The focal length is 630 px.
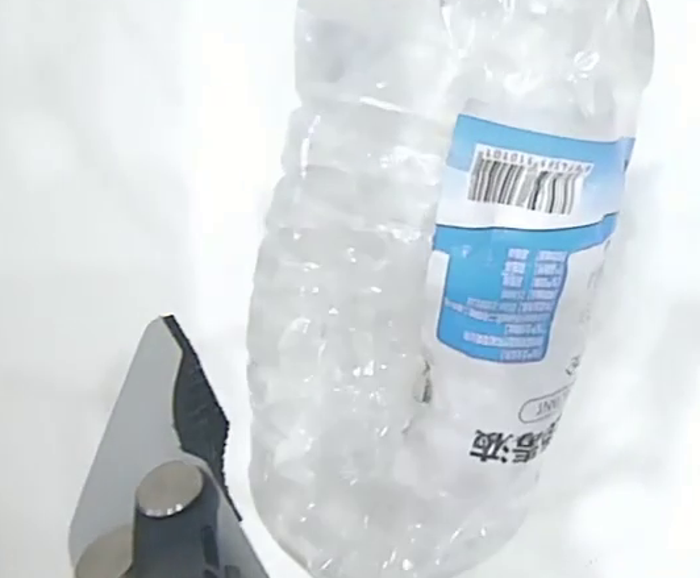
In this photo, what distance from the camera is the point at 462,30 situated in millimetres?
100

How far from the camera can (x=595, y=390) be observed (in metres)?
0.177

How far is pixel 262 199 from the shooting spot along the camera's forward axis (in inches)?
6.88

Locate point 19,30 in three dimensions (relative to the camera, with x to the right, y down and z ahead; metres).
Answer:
(-0.079, -0.062, 0.174)

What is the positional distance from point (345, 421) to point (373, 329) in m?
0.024

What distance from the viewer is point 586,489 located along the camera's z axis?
190 millimetres

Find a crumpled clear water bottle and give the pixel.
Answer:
(445, 257)

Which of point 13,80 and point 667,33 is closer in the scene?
point 667,33

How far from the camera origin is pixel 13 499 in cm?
23.9

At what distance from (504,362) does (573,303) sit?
1.7 cm

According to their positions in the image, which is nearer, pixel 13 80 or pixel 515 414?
pixel 515 414

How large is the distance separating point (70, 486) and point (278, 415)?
11.1 cm

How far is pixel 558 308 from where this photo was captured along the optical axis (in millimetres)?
113

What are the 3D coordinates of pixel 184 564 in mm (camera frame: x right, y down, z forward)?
(-18, 32, 81)

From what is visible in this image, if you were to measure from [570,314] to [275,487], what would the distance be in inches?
3.19

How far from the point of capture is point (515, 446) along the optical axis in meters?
0.131

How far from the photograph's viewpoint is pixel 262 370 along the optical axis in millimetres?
153
